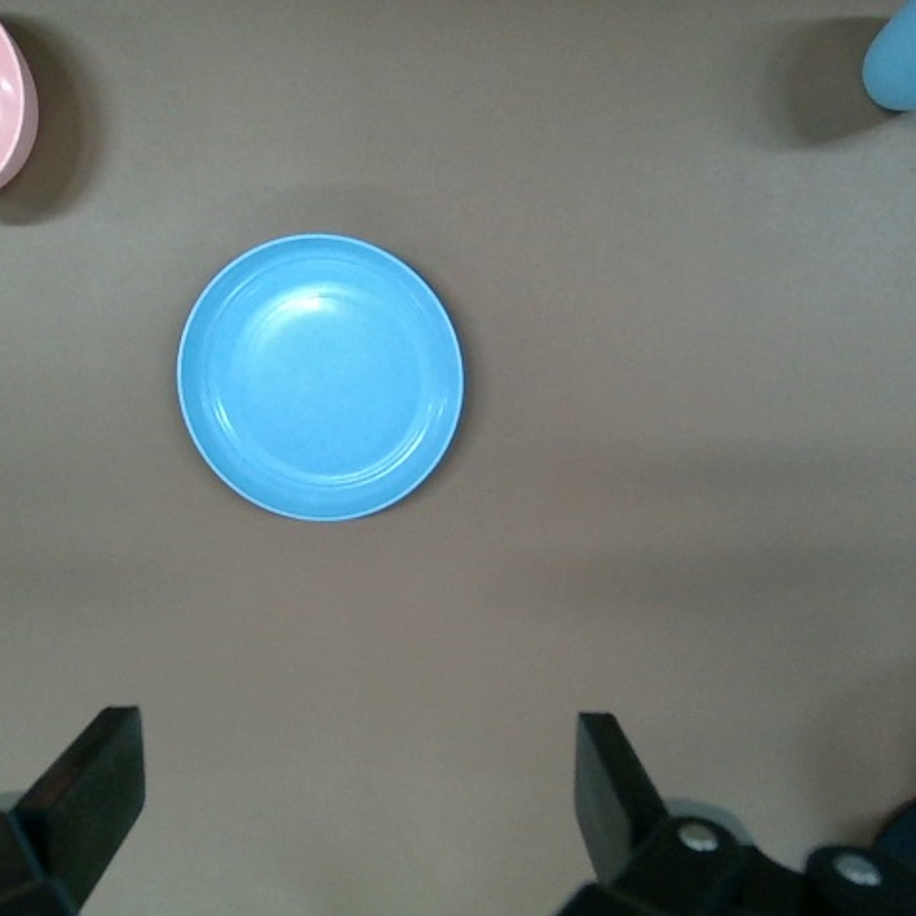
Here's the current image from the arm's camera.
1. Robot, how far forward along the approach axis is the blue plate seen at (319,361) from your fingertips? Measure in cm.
37.5 cm.
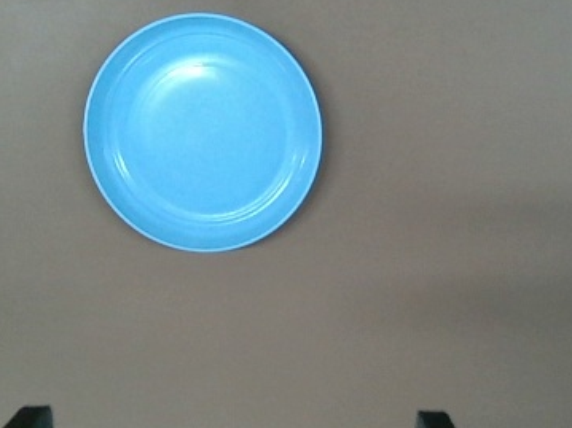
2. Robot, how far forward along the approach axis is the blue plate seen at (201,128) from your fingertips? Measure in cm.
37.6 cm.
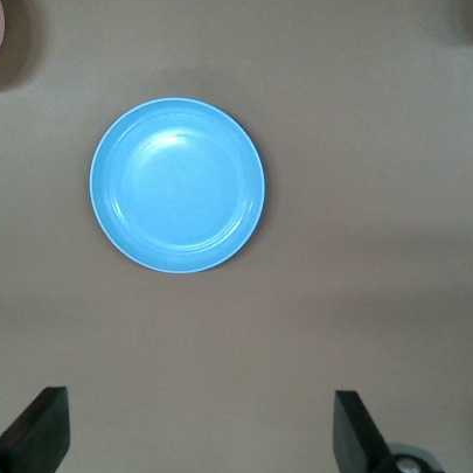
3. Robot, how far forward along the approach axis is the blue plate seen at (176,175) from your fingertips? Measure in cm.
37.5 cm.
